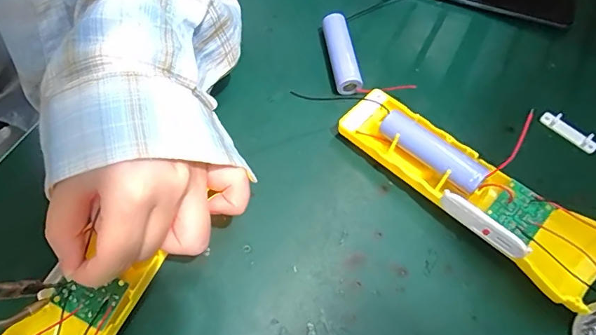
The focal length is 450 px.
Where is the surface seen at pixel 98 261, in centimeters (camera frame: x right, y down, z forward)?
(-9.3, 4.4, 20.1)

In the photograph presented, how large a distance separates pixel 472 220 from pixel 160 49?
0.195 meters

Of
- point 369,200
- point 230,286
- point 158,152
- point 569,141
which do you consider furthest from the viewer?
point 569,141

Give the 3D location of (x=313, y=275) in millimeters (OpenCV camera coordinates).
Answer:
(7, 62, 268)

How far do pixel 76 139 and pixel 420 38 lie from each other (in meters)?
0.275

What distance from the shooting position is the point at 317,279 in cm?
26.7

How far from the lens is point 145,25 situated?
21.7 centimetres

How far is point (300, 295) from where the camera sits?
262 mm

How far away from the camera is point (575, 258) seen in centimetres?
26.2

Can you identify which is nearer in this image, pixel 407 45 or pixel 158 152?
pixel 158 152

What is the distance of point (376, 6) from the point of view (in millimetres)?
379

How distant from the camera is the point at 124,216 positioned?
0.187 metres

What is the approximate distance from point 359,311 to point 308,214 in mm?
62

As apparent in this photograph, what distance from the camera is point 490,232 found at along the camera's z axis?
0.871ft

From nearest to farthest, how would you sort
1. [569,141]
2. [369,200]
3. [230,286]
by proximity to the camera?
[230,286]
[369,200]
[569,141]

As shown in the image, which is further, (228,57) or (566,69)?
(566,69)

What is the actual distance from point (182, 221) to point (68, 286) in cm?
7.0

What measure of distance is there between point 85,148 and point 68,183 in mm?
29

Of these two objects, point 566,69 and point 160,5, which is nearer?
point 160,5

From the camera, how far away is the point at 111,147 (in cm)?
18.7

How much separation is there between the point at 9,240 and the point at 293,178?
0.817ft

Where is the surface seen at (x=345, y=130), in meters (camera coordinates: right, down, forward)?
(0.029, -0.025, 0.299)

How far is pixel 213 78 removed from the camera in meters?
0.277
